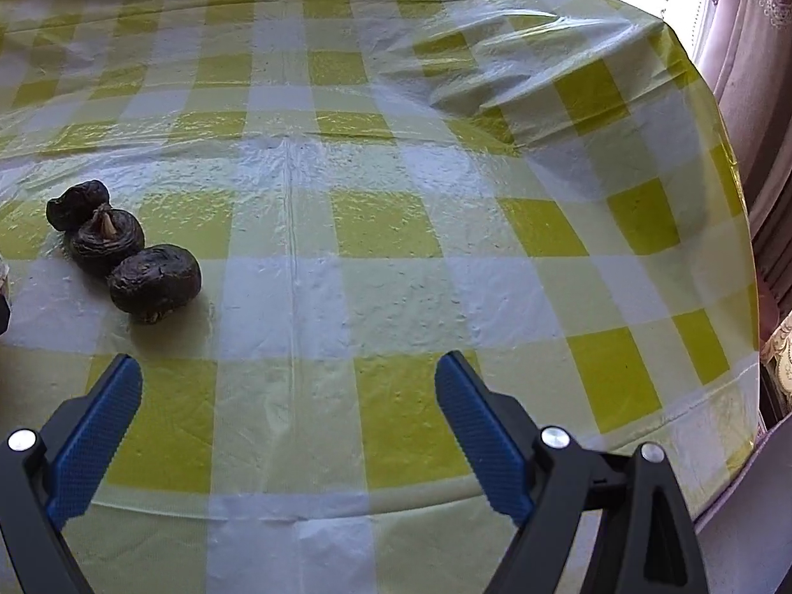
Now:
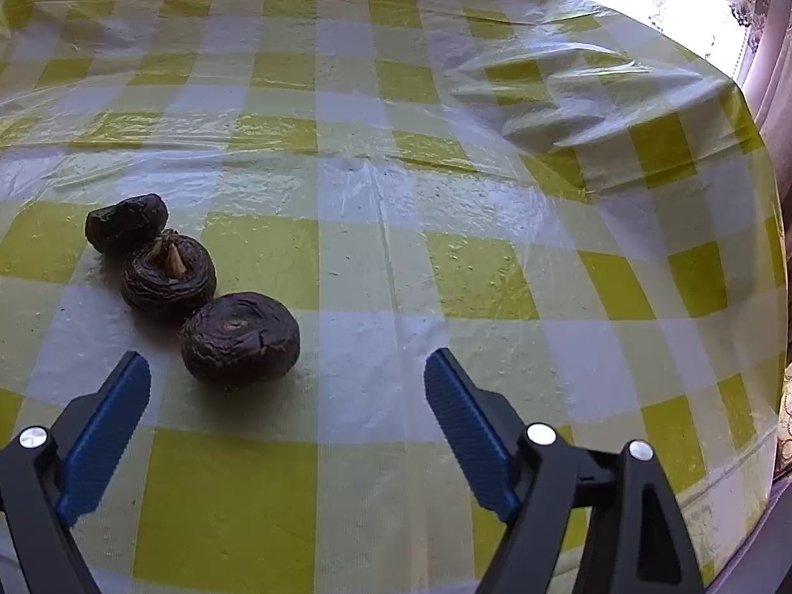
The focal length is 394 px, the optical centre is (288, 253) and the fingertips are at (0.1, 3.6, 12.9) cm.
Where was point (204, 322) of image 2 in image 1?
[125, 265]
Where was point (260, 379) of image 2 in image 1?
[170, 309]
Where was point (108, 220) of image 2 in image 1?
[60, 202]
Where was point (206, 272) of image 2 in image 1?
[133, 233]
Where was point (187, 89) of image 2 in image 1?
[138, 97]
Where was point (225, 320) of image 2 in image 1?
[140, 263]
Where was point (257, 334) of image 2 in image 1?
[158, 267]
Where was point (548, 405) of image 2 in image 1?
[447, 330]
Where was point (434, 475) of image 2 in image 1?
[322, 389]
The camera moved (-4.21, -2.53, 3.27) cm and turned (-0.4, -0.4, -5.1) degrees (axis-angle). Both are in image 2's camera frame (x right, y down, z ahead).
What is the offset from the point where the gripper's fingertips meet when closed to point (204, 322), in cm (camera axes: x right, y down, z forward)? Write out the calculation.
Match in image 1: (125, 265)
Lens distortion: too large to triangulate
Estimated depth ≈ 12.9 cm
Right of the camera = (x - centre x) · depth / focal length = (204 - 288) · 12.9 / 394 = -2.8 cm
Down from the camera = (y - centre y) · depth / focal length = (322 - 253) · 12.9 / 394 = 2.3 cm
Offset = (right, down, depth) - fingertips = (-2.8, 2.3, 12.9) - (0.1, 3.6, 12.9) = (-2.9, -1.3, 0.0) cm
Between the fingers? maybe
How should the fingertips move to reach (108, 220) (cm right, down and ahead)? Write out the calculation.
Match in image 1: (60, 202)
Lens distortion: too large to triangulate
Estimated depth ≈ 15.2 cm
Right of the camera ≈ -7.6 cm
Down from the camera ≈ -1.4 cm
Offset = (right, down, depth) - fingertips = (-7.6, -1.4, 15.2) - (0.1, 3.6, 12.9) = (-7.7, -5.0, 2.3) cm
Between the fingers? no
